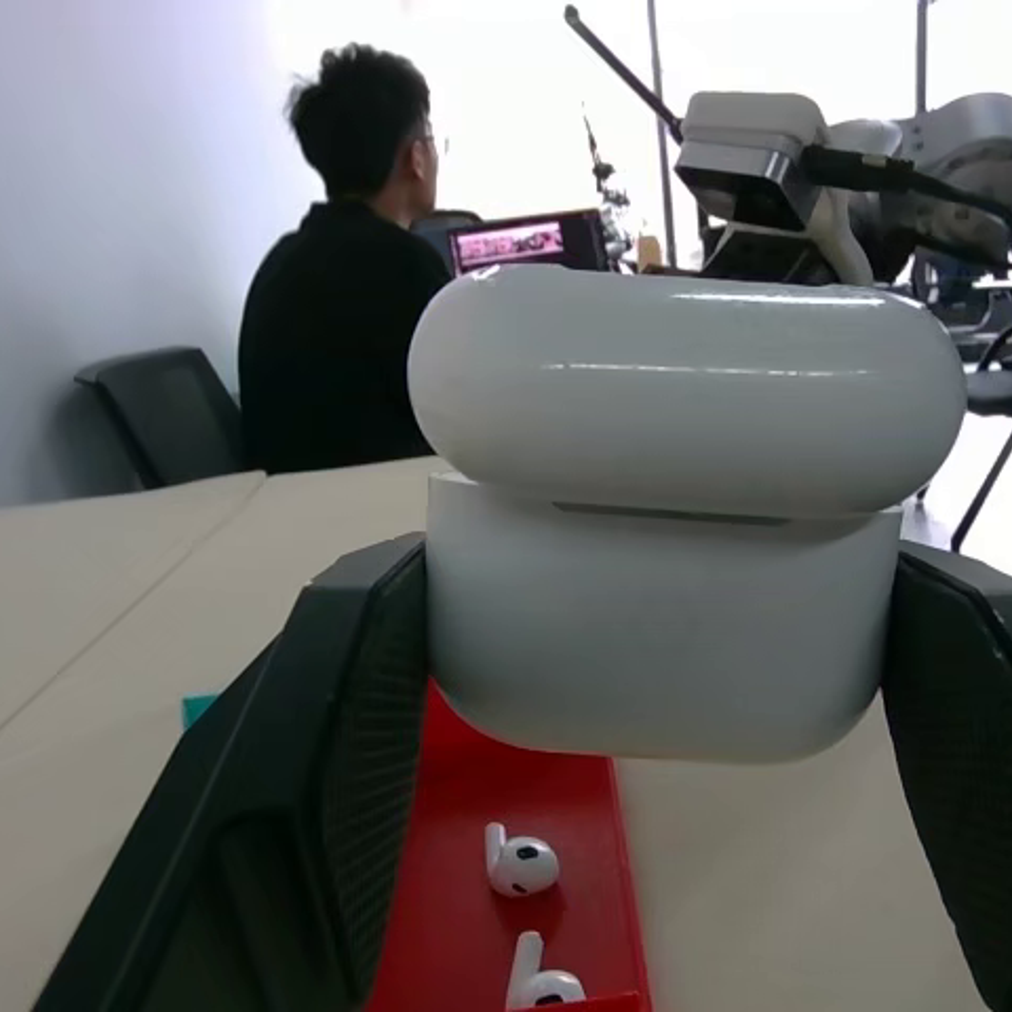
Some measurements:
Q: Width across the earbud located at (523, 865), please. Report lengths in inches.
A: 0.6
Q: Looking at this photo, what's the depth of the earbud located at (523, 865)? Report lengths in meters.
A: 0.246
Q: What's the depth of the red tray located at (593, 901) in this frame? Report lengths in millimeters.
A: 247
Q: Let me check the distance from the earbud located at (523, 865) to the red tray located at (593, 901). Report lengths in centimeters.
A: 2.4
